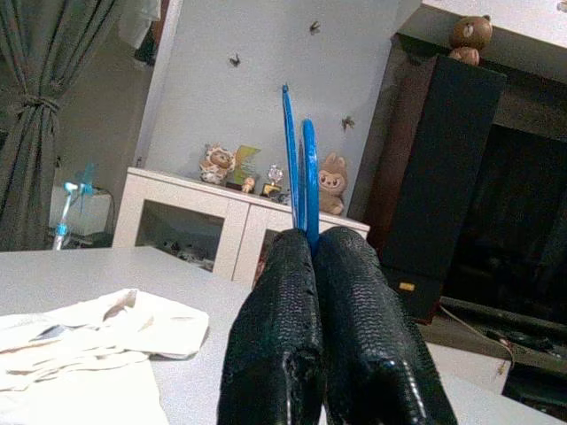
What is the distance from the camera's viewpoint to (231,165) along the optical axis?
133.9 cm

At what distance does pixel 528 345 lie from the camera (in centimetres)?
117.3

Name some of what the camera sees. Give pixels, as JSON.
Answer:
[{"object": "hanger", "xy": [299, 173]}]

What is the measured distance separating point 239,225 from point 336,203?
1.417 ft

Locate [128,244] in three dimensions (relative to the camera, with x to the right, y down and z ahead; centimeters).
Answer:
(-44.6, 10.5, 102.9)

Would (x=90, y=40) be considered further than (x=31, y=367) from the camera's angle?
Yes

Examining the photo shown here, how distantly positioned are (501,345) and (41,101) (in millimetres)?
1709

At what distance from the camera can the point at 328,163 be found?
4.405ft

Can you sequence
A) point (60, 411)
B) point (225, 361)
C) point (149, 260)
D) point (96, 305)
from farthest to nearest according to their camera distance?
point (149, 260)
point (96, 305)
point (60, 411)
point (225, 361)

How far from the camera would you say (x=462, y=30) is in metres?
1.119

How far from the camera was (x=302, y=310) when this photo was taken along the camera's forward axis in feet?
0.204

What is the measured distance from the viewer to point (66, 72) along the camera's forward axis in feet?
4.067

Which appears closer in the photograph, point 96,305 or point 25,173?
point 96,305

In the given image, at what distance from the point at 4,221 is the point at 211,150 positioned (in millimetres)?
738

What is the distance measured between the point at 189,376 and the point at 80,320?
0.151 meters

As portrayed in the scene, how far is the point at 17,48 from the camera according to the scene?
120.3cm

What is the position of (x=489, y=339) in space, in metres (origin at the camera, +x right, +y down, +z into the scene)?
(0.653, 0.418, 1.142)

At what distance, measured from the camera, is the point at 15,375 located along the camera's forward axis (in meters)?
0.333
